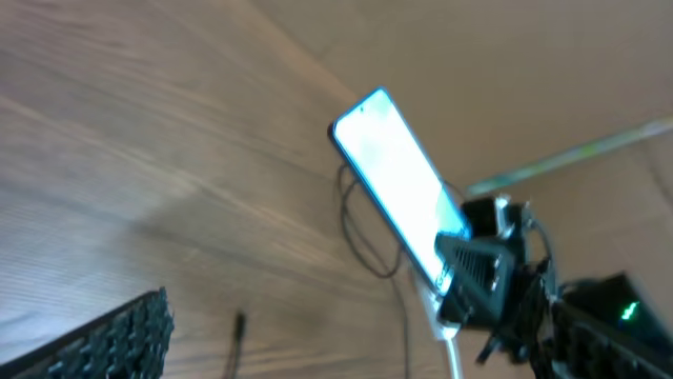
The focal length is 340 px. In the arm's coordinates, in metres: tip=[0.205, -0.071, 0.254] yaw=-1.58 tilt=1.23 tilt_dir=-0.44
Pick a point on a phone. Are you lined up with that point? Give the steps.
Phone: at (372, 137)
Spot straight below the gripper: (49, 365)
Gap right in the picture ~ 0.086 m
Gap up in the picture ~ 0.144 m
Picture right, in the arm's axes = (cos(yaw), sin(yaw)) = (cos(-1.58), sin(-1.58)) = (-0.009, -1.000)
Picture up, in the arm's axes = (-sin(yaw), cos(yaw)) = (1.000, -0.009)
Move = gap right * picture right + gap up * picture up = 0.086 * (-0.009, -1.000) + 0.144 * (1.000, -0.009) = (0.143, -0.087) m
New position = tip + move = (0.205, -0.071) + (0.143, -0.087) = (0.348, -0.158) m
Length of the move = sqrt(0.143**2 + (-0.087)**2) = 0.167 m
Lined up (within 0.02 m)? 0.167 >= 0.02, so no
